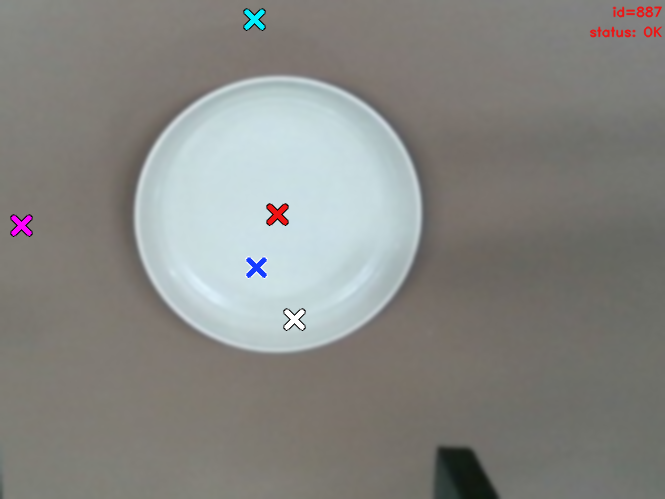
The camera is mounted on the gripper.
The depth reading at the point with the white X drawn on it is 55 centimeters.
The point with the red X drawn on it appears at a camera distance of 53 centimeters.
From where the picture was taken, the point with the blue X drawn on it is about 54 centimeters away.
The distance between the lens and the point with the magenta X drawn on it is 51 centimeters.
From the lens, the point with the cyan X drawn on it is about 48 centimeters away.
